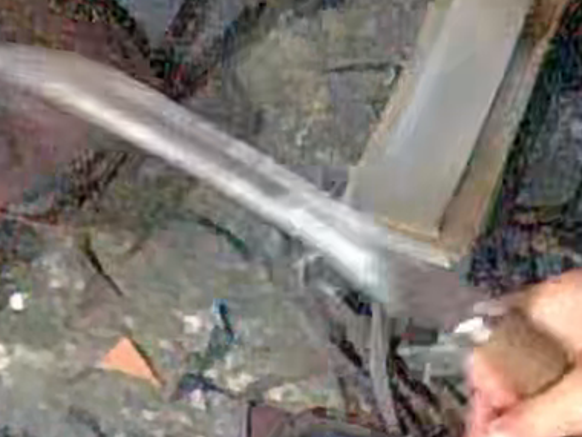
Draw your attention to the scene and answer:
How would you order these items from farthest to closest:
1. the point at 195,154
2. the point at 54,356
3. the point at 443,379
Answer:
the point at 54,356, the point at 443,379, the point at 195,154

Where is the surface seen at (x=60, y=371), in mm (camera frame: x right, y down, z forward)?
(-149, 100, 750)

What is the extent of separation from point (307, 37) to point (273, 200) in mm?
392

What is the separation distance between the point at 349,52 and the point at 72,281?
25.0 centimetres

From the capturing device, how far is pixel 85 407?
0.734m

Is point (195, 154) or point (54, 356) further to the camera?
point (54, 356)

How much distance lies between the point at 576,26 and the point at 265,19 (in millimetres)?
225

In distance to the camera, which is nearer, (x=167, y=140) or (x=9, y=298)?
(x=167, y=140)

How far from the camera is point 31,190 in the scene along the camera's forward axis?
77.5 cm

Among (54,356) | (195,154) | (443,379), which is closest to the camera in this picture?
(195,154)

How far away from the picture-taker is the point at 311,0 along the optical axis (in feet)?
2.722

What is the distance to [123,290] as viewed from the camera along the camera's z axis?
76.2 centimetres

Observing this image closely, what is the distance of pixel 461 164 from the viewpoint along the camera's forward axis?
2.339ft

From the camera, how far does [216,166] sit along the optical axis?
447 mm

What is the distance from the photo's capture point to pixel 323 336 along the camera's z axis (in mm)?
709

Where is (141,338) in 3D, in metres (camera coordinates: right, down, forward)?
(-0.097, 0.078, 0.748)

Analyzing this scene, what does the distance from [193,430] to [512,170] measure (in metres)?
0.256

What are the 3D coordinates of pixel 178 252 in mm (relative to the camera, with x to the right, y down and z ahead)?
(-74, 22, 757)

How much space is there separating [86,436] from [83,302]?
9.1 centimetres

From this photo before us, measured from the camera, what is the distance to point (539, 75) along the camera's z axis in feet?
2.388

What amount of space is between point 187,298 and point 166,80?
16.5 centimetres

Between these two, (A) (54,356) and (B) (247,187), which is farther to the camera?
(A) (54,356)

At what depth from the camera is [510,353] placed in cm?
44.9
